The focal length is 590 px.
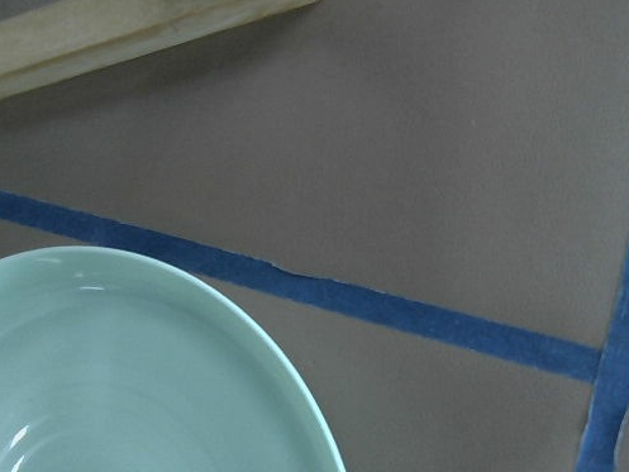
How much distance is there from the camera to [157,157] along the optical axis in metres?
0.20

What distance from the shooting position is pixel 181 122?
8.03 inches

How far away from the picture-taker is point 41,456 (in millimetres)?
191

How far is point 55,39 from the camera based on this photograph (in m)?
0.20

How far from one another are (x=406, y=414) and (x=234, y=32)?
0.14 meters

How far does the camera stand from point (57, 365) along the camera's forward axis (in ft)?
0.62

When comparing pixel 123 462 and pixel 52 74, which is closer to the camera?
pixel 123 462

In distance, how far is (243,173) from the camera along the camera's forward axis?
19.6 cm

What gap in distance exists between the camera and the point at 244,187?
7.70 inches

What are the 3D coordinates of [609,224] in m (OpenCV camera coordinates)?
(0.085, -0.003, 0.169)

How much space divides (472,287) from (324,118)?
72mm

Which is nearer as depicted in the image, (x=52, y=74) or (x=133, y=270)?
(x=133, y=270)

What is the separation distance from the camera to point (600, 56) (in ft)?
0.58

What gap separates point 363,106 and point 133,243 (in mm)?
90

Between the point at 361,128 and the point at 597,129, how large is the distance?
0.07 metres

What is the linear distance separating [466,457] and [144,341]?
0.343ft

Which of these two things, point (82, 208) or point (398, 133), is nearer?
point (398, 133)

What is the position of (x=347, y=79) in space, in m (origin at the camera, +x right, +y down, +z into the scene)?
(0.011, -0.051, 0.193)

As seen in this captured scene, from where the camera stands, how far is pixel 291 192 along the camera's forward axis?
192 mm

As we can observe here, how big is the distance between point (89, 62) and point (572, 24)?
6.23 inches

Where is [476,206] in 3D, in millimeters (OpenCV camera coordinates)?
(49, -9, 178)
